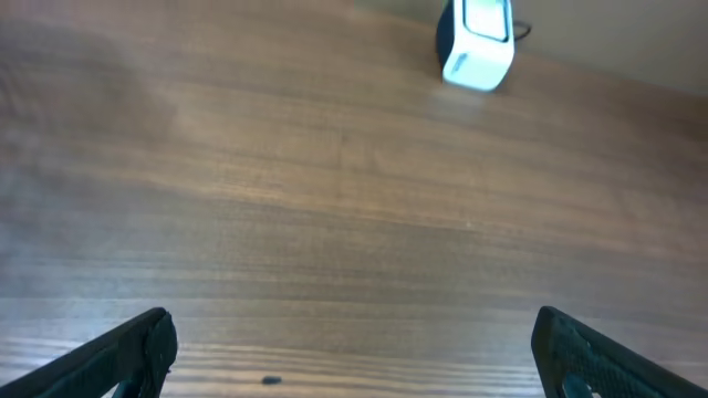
**How much farther into the scene does pixel (462, 263) lie than pixel (409, 336)?**
5.3 centimeters

**Need to know if pixel (354, 113) is further from the camera than pixel (176, 378).**
Yes

**Which has the lower depth value, pixel (397, 202) or pixel (97, 258)?**
Pixel (97, 258)

**What's the camera's distance to pixel (19, 200)?**
25.4 centimeters

**Please compute the straight-line distance between pixel (97, 258) and pixel (397, 202).**
24.7 centimeters

**Tell me how far it is between pixel (409, 336) and pixel (19, 200).**
30.4 centimeters

